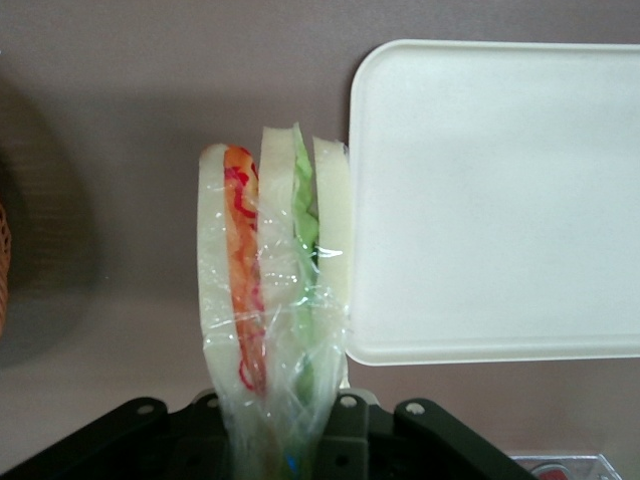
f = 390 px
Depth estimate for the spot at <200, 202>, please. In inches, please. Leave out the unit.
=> 5.1
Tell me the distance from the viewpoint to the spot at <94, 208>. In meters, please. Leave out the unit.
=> 0.293
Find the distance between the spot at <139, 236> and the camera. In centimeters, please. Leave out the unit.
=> 30.4
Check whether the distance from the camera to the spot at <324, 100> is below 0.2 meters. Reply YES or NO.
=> NO
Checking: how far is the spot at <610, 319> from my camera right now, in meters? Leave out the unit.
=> 0.359
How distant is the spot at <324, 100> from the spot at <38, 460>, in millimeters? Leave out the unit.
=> 242
